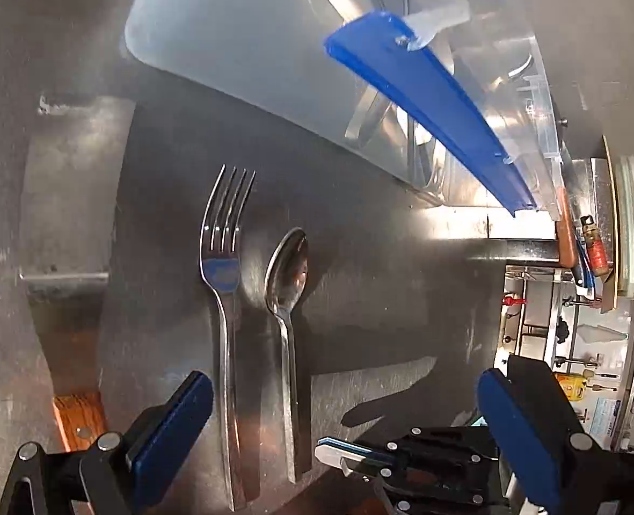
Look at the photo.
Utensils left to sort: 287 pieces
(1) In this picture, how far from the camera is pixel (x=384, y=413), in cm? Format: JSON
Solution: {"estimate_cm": 28.5}
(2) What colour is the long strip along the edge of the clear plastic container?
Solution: The strip is blue.
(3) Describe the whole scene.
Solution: A fork and a spoon lie side by side on a grey metal surface, near a clear plastic container with metal items inside. A broad-bladed tool with a wooden handle is on the left, and various tools and other items are visible in the background on the right. Black gripper fingers with blue pads reach in from the bottom.
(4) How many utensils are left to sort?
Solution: 287 pieces
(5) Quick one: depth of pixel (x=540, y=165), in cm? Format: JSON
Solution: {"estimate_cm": 17.9}
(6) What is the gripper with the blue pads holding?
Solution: Nothing; its fingers are open.
